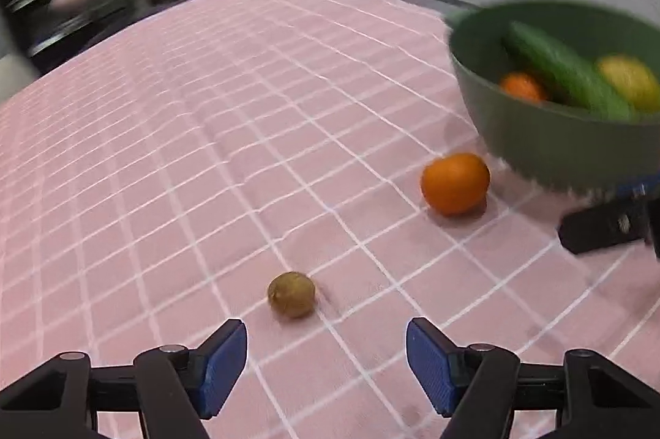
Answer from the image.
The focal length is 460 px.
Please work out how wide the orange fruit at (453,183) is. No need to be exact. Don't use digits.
Five centimetres.
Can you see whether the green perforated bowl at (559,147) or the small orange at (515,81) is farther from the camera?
The small orange.
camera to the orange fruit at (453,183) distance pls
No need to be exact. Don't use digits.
Twenty-seven centimetres.
